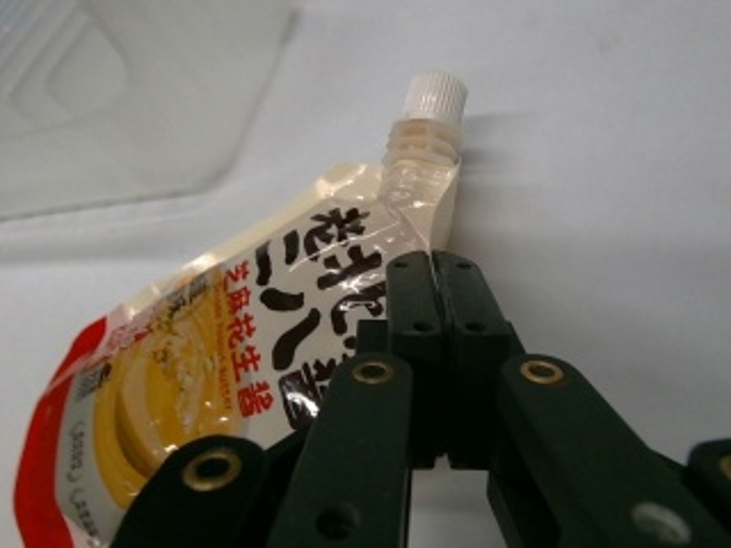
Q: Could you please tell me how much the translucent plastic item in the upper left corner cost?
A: Sorry, the photo can't tell.
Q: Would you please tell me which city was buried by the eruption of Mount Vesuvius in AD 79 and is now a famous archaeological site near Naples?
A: That city was Pompeii, though nearby Herculaneum was buried as well.
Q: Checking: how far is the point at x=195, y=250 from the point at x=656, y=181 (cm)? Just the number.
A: 16.0
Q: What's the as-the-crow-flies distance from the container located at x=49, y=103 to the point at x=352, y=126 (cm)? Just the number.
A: 11.6
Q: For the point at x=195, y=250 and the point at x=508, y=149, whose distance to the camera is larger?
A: point at x=195, y=250
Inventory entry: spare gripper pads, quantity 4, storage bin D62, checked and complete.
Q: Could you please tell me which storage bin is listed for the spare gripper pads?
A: The spare gripper pads are listed in storage bin D62.
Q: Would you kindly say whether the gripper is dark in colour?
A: Yes, it is dark.
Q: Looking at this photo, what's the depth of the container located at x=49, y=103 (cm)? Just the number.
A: 19.3
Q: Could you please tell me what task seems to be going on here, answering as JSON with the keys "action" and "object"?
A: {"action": "grasping or handling", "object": "spouted sauce pouch"}
